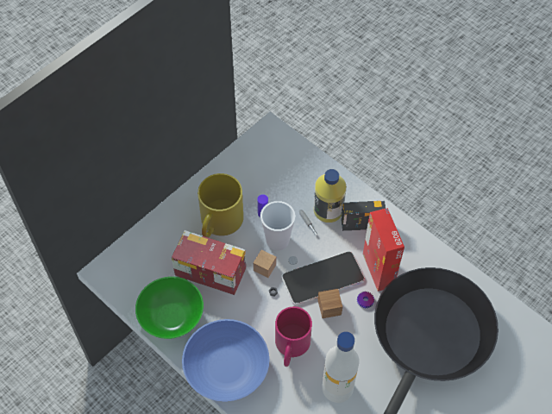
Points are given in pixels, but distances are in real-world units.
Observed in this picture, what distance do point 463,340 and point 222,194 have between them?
58.2 centimetres

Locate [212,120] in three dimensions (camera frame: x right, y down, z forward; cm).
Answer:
(-15.2, -20.8, 215.6)

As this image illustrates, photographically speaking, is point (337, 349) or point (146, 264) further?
point (146, 264)

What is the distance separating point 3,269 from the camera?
8.728 feet

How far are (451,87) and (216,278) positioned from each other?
153.5 cm

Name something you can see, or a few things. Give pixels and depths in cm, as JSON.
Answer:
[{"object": "pan", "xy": [434, 327], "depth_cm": 177.8}, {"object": "bowl", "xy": [169, 307], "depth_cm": 179.8}]

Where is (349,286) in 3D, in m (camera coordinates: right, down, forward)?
(0.150, 0.162, 1.822)

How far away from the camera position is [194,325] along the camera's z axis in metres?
1.734

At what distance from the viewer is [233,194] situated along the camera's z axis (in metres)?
1.901

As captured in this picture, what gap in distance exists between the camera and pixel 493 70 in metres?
3.066

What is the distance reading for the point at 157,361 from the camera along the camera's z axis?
2.510 meters

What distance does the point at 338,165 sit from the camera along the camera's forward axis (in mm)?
1985

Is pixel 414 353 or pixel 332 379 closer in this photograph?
pixel 332 379

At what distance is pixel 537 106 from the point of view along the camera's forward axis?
298.5 cm

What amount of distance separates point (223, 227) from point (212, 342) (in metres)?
0.248

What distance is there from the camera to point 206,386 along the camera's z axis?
170.4 centimetres

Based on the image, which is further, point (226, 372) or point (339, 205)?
point (339, 205)

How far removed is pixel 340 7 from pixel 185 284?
5.645 feet
